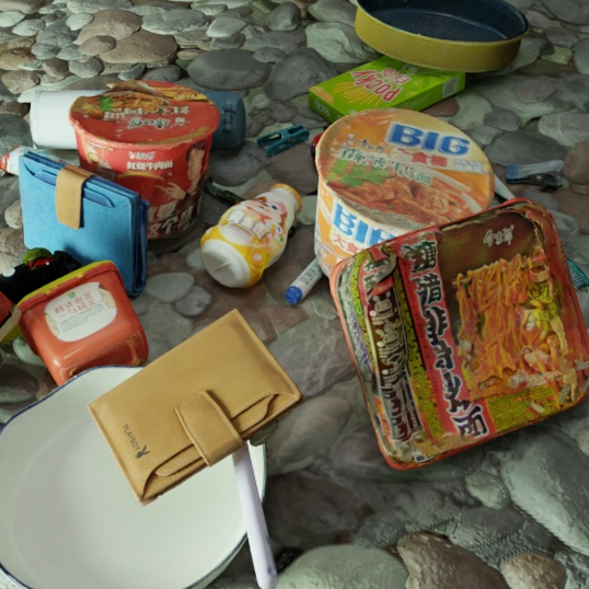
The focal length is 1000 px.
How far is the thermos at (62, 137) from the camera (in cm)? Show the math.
Edge pixels: (29, 119), (246, 119)
Real size across the line of sight: about 22.7 cm
Size in pixels = 246 - 29 = 217 px
Depth = focal length * real size / size in pixels = 1000 * 22.7 / 217 = 104.6 cm
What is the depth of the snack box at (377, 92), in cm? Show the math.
Edge pixels: (308, 95), (466, 75)
Real size across the line of sight: about 17.5 cm
Size in pixels = sqrt((466 - 308)^2 + (95 - 75)^2) = 159 px
Depth = focal length * real size / size in pixels = 1000 * 17.5 / 159 = 110.1 cm
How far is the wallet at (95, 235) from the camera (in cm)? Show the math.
Edge pixels: (25, 151), (139, 294)
Real size across the line of sight: about 16.3 cm
Size in pixels = sqrt((139 - 25)^2 + (294 - 151)^2) = 183 px
Depth = focal length * real size / size in pixels = 1000 * 16.3 / 183 = 89.1 cm
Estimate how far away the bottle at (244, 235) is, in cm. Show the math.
Edge pixels: (295, 190), (211, 277)
Real size across the line of sight: about 10.9 cm
Size in pixels = sqrt((295 - 211)^2 + (277 - 190)^2) = 121 px
Depth = focal length * real size / size in pixels = 1000 * 10.9 / 121 = 90.1 cm
